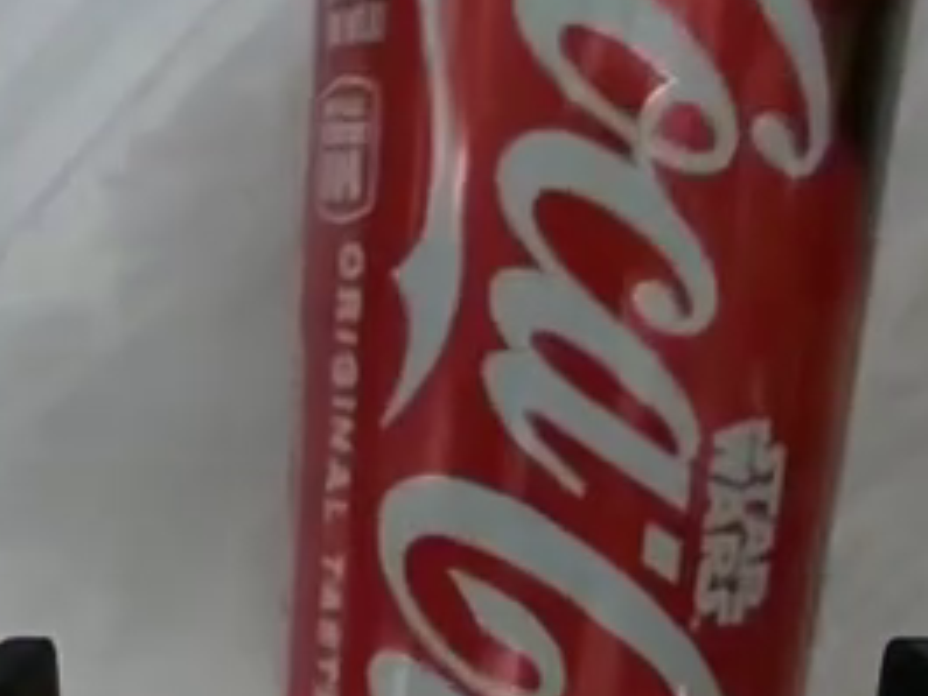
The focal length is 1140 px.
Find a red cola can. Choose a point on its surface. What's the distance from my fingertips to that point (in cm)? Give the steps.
Where the fingertips would meet: pixel (458, 685), depth ≈ 11.0 cm
Red cola can: pixel (611, 19), depth ≈ 10.0 cm
Ahead = object depth - fingertip depth = 10.0 - 11.0 = -1.0 cm
Right of the fingertips ≈ 1.3 cm
Down from the fingertips ≈ -6.0 cm
Distance = √(ahead² + right² + down²) = √((-1.0)² + 1.3² + (-6.0)²) = 6.2 cm
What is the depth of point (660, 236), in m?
0.104
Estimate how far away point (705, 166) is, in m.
0.102
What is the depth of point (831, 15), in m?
0.102
